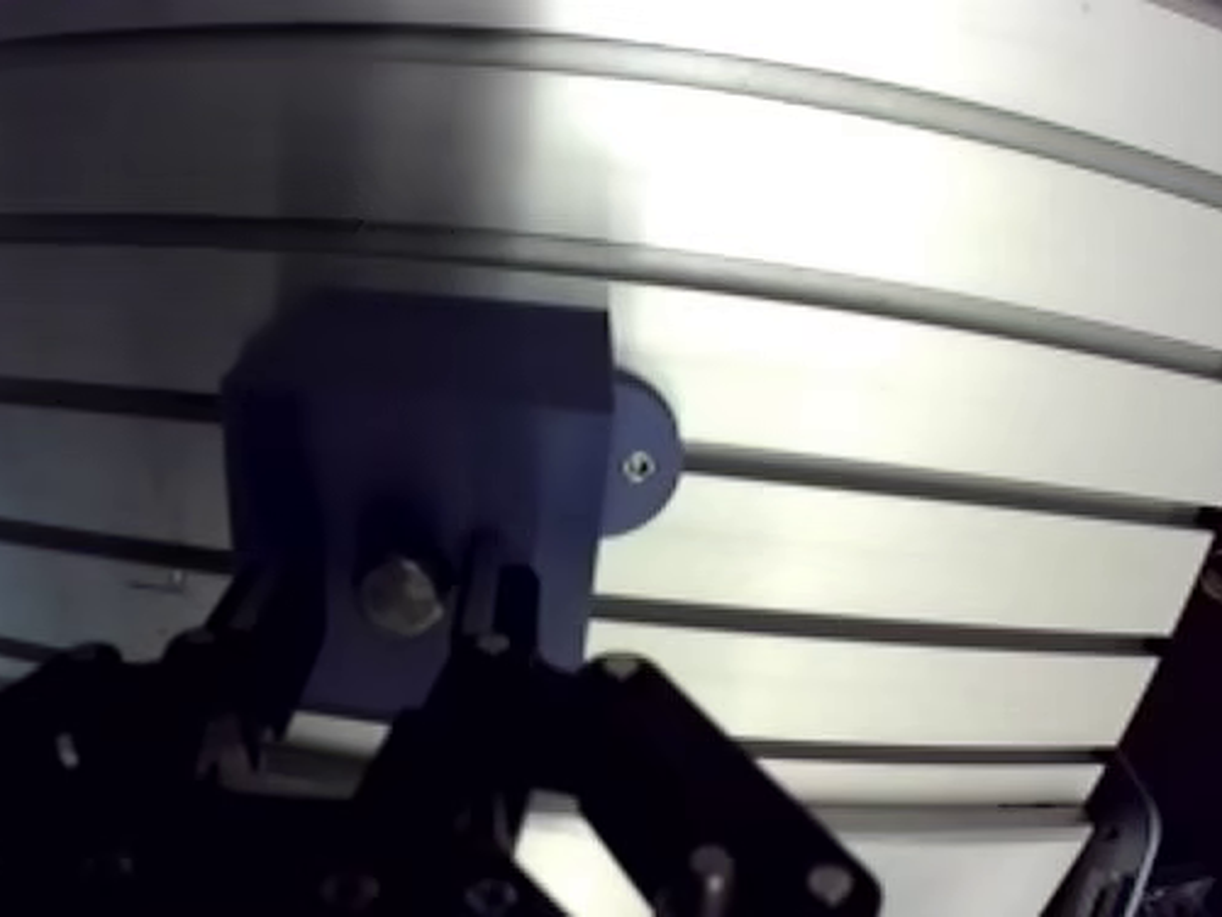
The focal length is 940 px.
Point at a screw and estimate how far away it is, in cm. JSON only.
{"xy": [640, 467], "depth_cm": 23.8}
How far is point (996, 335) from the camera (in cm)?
22.8
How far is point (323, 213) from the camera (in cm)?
22.0
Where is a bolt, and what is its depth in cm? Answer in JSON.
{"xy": [401, 601], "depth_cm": 17.6}
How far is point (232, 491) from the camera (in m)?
0.176
